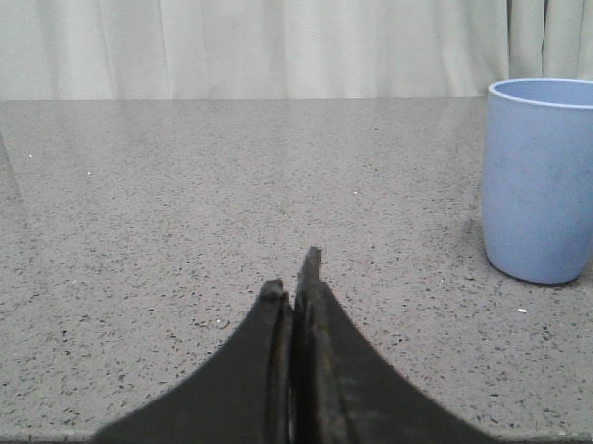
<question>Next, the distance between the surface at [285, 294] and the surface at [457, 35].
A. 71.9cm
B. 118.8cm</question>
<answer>A</answer>
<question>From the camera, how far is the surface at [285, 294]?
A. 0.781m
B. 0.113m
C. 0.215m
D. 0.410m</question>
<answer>B</answer>
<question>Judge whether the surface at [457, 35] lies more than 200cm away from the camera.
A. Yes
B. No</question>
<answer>B</answer>
